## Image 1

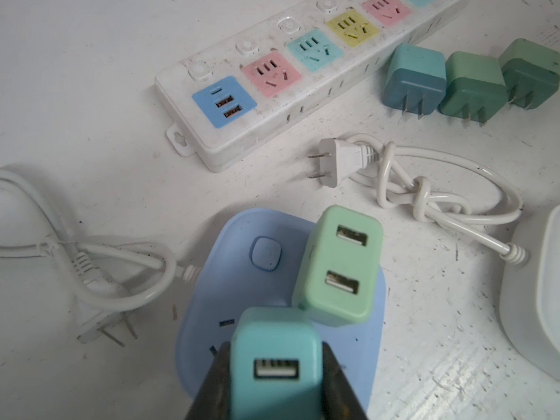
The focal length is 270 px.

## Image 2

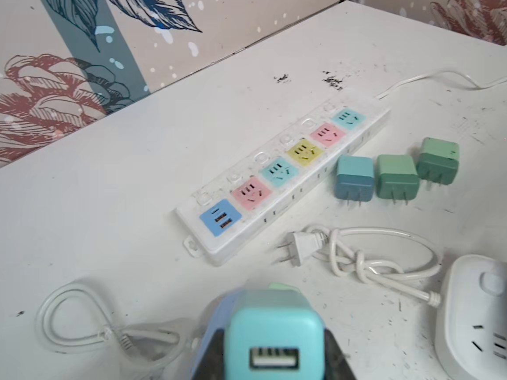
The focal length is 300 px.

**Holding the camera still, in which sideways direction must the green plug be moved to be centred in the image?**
Left.

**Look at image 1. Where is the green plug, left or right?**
Right.

